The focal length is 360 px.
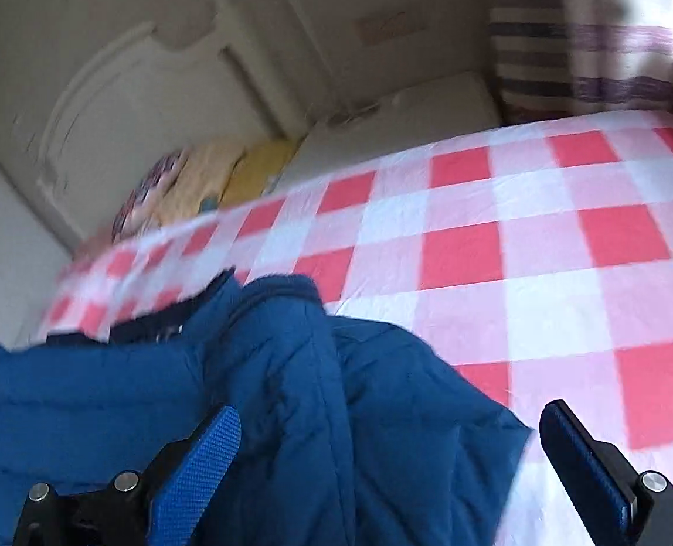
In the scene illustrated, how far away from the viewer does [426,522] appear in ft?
0.388

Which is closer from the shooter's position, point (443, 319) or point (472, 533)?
point (472, 533)

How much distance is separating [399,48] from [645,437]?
3.444ft

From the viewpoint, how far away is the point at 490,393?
17.2 cm

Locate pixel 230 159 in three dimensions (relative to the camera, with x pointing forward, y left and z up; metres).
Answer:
(1.112, 0.348, 0.370)

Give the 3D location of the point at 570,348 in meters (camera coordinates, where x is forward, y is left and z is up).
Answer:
(0.164, -0.125, -0.039)

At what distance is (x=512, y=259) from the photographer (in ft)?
0.730

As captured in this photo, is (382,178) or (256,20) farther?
(256,20)

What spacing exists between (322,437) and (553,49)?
28.33 inches

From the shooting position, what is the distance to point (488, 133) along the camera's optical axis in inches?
13.37

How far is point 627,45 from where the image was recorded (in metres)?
0.210

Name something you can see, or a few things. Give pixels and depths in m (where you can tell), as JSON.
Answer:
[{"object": "dark blue padded jacket", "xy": [271, 386]}, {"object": "white headboard", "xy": [113, 111], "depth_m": 1.149}, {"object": "red-and-white checked bed cover", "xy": [594, 269], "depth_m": 0.185}, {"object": "striped curtain", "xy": [564, 53]}]

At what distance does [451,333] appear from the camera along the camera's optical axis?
20.9 centimetres

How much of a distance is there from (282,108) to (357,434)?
3.544ft

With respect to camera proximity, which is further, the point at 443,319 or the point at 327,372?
the point at 443,319

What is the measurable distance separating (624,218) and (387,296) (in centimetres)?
18.4

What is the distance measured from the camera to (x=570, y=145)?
0.270 m

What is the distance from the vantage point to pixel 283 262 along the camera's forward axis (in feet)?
1.138
